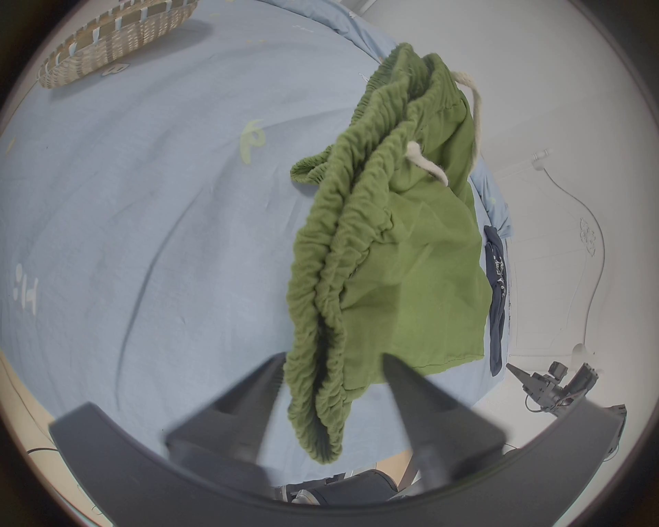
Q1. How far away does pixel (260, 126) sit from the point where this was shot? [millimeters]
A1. 131 millimeters

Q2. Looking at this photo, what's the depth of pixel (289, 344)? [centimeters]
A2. 11.9 centimeters

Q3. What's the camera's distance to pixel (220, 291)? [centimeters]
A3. 10.2 centimeters

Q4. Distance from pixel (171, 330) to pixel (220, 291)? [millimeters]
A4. 41 millimeters

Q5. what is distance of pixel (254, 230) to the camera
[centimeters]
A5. 11.9 centimeters

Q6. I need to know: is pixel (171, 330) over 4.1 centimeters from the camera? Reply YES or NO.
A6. YES

